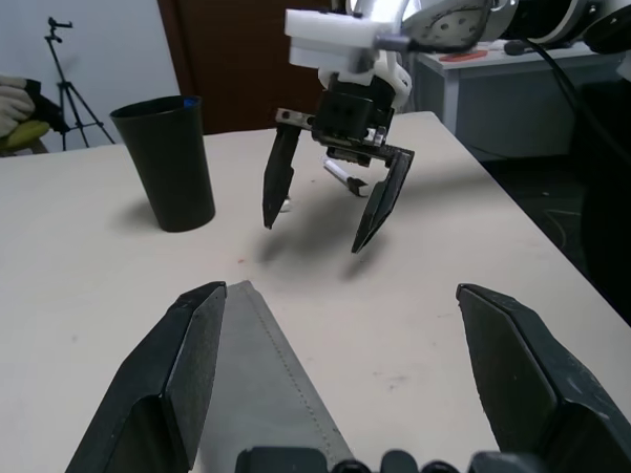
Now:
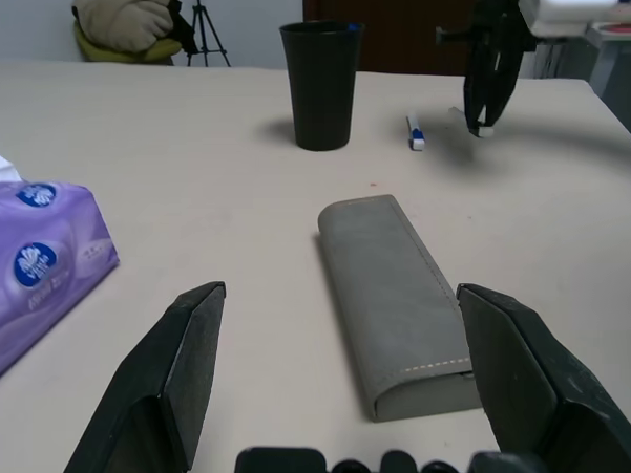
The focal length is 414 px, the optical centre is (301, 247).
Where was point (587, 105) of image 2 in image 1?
[437, 136]
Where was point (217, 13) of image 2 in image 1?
[85, 86]
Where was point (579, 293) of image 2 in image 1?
[454, 347]
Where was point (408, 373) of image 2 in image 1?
out of view
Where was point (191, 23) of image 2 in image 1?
[58, 101]
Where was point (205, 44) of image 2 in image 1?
[78, 119]
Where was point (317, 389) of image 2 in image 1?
out of view
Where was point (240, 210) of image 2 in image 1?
[94, 324]
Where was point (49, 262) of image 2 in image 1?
out of view
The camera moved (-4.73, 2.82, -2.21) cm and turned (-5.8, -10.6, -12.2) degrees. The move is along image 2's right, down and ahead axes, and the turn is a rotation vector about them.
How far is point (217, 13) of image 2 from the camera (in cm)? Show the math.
Same point in image 1: (85, 86)
Lens distortion: small
With the camera's turn undone = (85, 86) rotated by (5.8, 10.6, 12.2) degrees = (208, 15)
Shift in x = 208 - 217 = -9 px, too small to triangulate
Depth by eye: about 215.1 cm
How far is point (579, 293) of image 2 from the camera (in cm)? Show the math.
Same point in image 1: (454, 347)
Lens distortion: small
With the camera's turn undone = (454, 347) rotated by (5.8, 10.6, 12.2) degrees = (520, 350)
Shift in x = 520 - 579 = -59 px
Pixels from centre = 520 - 301 = 219 px
Depth = (focal length * move right - pixels from centre * move ahead) / shift = (414 * (-4.73) - 219 * (-2.21)) / (-59) = (-1958.22 - (-483.99)) / (-59) = -1474.23 / (-59) = 25.0 cm
